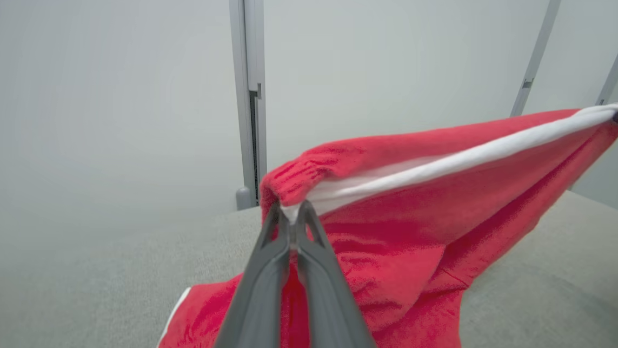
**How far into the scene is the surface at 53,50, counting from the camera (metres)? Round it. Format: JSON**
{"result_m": 0.42}

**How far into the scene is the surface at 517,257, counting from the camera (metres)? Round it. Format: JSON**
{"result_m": 0.31}

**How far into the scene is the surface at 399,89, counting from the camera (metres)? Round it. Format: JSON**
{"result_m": 0.77}

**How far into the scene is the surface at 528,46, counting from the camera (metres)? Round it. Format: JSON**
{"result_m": 0.94}

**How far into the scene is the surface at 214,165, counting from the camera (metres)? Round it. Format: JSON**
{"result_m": 0.64}

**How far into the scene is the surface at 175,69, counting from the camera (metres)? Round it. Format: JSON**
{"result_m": 0.52}

